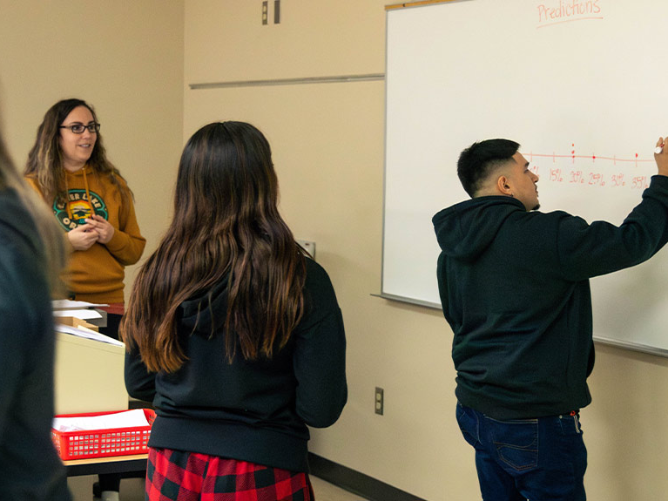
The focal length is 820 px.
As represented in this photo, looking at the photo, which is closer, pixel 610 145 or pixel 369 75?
pixel 610 145

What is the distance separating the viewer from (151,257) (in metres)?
1.74

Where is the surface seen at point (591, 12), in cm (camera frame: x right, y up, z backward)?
(81, 75, -255)

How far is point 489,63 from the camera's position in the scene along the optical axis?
291 centimetres

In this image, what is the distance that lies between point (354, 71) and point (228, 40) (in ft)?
3.45

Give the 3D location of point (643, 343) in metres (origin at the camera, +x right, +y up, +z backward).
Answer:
(0.94, -0.28, -2.45)

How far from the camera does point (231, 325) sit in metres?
1.61

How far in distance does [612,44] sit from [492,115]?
525 mm

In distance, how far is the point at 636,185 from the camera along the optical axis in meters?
2.42

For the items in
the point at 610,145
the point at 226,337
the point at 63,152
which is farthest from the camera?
the point at 63,152

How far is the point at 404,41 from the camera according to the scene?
10.8 ft

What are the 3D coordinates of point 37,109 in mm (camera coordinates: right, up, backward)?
(-1508, 719, -4243)

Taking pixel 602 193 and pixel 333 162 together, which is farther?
pixel 333 162

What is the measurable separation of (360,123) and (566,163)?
4.04 ft

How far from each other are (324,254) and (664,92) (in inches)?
75.8

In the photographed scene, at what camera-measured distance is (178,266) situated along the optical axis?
1.66 meters

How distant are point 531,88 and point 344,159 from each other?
119 centimetres

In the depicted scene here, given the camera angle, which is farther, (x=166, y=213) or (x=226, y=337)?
(x=166, y=213)

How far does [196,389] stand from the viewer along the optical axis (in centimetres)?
166

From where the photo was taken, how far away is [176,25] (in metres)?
4.76

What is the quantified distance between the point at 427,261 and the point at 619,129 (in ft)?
3.26

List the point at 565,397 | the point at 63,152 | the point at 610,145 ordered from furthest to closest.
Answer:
the point at 63,152 → the point at 610,145 → the point at 565,397

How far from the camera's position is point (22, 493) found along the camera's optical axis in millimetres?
904
